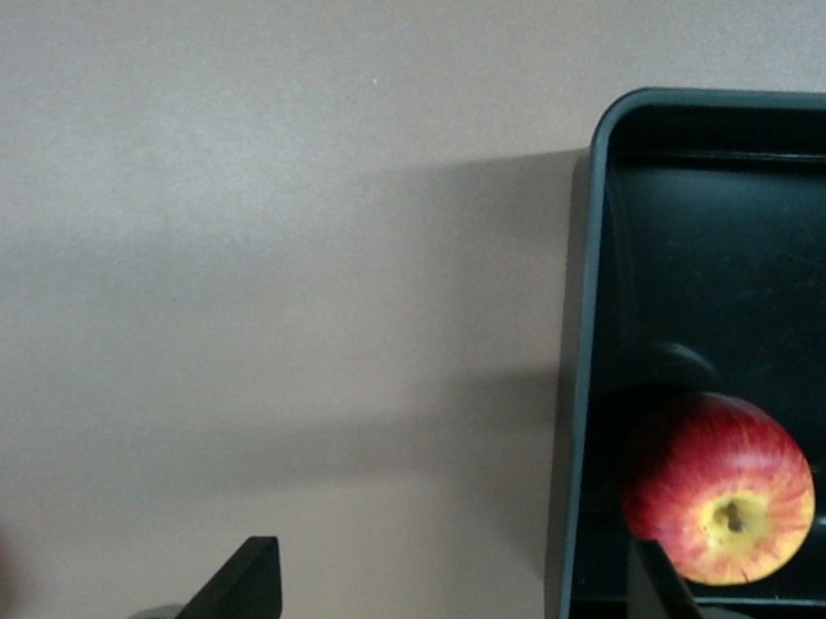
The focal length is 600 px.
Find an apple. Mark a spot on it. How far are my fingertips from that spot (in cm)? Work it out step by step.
Where the fingertips would meet: pixel (454, 571), depth ≈ 16.4 cm
Apple: pixel (719, 492), depth ≈ 21.5 cm
Ahead = object depth - fingertip depth = 21.5 - 16.4 = 5.1 cm
Right of the fingertips ≈ 9.4 cm
Down from the fingertips ≈ -0.9 cm
Total distance = sqrt(ahead^2 + right^2 + down^2) = sqrt(5.1^2 + 9.4^2 + (-0.9)^2) = 10.7 cm
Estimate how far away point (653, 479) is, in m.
0.220
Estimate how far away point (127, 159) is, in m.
0.248
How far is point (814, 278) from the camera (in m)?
0.260
